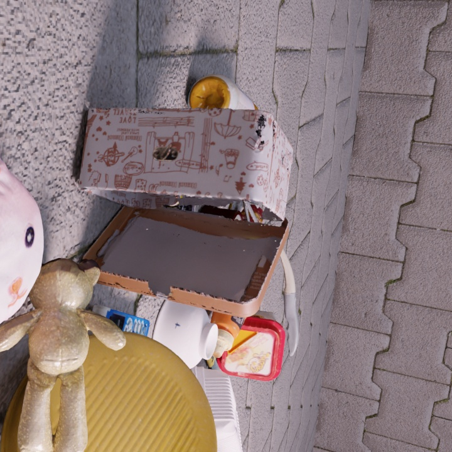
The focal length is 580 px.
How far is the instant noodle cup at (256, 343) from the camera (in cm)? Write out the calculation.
Endpoints: (216, 360), (283, 360)
Physical size ≈ 12.4 cm
Size in pixels = 283 − 216 = 67 px
Depth = focal length × physical size ÷ size in pixels = 580 × 12.4 ÷ 67 = 107.3 cm
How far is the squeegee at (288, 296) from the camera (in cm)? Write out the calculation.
Endpoints: (283, 249), (291, 356)
Physical size ≈ 19.6 cm
Size in pixels = √((291 − 283)² + (356 − 249)²) = 107 px
Depth = focal length × physical size ÷ size in pixels = 580 × 19.6 ÷ 107 = 106.2 cm
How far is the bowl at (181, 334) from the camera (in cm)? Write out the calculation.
Endpoints: (160, 309), (213, 352)
Physical size ≈ 9.5 cm
Size in pixels = √((213 − 160)² + (352 − 309)²) = 68 px
Depth = focal length × physical size ÷ size in pixels = 580 × 9.5 ÷ 68 = 81.0 cm
